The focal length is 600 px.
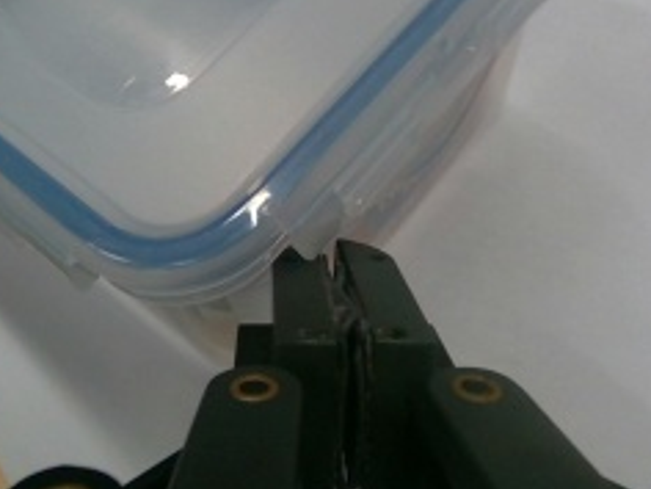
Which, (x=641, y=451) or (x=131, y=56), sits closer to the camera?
(x=641, y=451)

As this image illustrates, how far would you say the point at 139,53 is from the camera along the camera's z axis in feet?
0.661

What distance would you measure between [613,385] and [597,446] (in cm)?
1.4

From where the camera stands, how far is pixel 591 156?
0.164m

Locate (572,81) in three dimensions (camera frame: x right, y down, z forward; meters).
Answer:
(0.069, -0.046, 0.176)

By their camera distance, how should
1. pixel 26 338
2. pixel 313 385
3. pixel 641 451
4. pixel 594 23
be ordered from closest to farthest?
1. pixel 313 385
2. pixel 641 451
3. pixel 26 338
4. pixel 594 23

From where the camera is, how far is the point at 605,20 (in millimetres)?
185

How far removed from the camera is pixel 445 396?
0.069 metres

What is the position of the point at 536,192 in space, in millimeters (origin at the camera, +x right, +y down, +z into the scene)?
(54, -13, 160)

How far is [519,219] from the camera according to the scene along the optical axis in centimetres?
15.7

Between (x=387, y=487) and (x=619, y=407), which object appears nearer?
(x=387, y=487)

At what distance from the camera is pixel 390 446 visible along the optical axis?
0.077 meters

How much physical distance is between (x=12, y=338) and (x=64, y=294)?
18mm

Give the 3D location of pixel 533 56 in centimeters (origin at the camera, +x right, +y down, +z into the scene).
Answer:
(6.1, -5.5, 18.2)

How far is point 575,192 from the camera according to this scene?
15.9 centimetres

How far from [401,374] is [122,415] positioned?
0.093 metres

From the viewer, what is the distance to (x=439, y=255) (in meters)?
0.154

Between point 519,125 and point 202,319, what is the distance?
0.332ft

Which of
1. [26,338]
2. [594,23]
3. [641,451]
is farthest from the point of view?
[594,23]

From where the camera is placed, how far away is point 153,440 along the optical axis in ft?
0.461

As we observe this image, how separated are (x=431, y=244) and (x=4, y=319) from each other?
0.118m

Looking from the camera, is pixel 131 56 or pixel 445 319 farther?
pixel 131 56

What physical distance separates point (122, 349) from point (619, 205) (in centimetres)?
13.1
